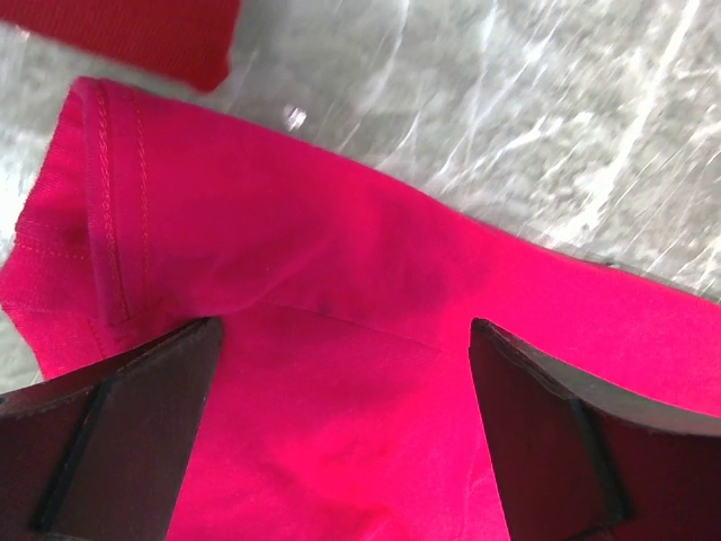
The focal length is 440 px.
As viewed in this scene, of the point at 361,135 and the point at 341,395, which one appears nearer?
the point at 361,135

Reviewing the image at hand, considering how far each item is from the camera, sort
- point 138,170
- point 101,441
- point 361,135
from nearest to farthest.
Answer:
point 101,441, point 138,170, point 361,135

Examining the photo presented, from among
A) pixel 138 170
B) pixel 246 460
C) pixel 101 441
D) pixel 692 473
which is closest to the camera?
pixel 692 473

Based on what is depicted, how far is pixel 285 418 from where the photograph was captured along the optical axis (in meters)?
0.174

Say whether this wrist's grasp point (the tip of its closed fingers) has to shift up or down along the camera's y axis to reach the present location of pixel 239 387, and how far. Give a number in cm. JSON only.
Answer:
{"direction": "down", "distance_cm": 2.4}

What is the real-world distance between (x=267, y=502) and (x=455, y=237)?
0.132 m

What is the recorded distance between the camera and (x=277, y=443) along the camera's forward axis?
0.574ft

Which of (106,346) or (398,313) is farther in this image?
(398,313)

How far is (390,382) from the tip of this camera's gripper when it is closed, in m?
0.055

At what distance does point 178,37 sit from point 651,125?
7.83 inches

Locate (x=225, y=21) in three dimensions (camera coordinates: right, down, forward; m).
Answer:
(-0.025, -0.047, 0.081)

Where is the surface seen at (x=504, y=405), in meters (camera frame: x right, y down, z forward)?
(0.037, 0.034, 0.112)

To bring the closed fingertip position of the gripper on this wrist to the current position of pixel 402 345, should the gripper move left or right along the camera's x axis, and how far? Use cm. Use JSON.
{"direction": "right", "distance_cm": 2.4}

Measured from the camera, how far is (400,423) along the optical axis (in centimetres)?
20.0

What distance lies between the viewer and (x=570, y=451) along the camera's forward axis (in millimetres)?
77

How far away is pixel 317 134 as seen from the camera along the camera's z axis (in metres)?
0.140

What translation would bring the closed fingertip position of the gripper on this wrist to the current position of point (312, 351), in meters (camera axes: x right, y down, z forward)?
(-0.012, 0.012, 0.021)

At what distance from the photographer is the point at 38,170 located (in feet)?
0.380

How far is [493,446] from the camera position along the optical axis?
0.122m

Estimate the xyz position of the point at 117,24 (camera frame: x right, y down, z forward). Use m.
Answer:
(-0.042, -0.044, 0.076)

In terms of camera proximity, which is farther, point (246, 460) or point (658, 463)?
point (246, 460)

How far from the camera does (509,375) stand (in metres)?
0.108

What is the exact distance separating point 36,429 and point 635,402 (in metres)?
0.100

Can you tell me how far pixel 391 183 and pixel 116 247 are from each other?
0.293 feet

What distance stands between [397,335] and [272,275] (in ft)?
0.206

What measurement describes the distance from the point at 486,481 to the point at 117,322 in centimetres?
21.3

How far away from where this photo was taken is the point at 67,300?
0.411 feet
